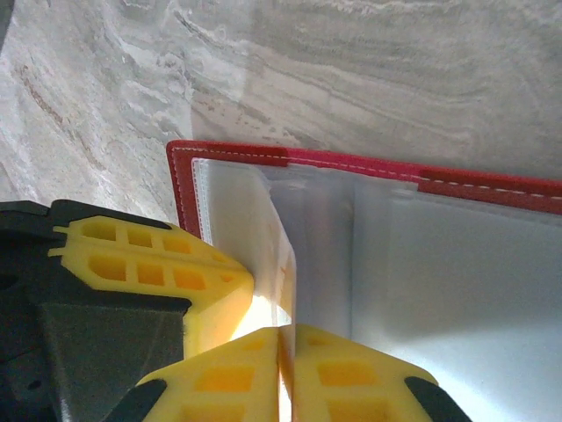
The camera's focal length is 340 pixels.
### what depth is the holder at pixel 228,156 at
about 0.126 m

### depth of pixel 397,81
about 0.081 m

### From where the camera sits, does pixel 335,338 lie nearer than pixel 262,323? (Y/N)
Y

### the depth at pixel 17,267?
about 0.083 m

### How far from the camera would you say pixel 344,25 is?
about 0.085 m

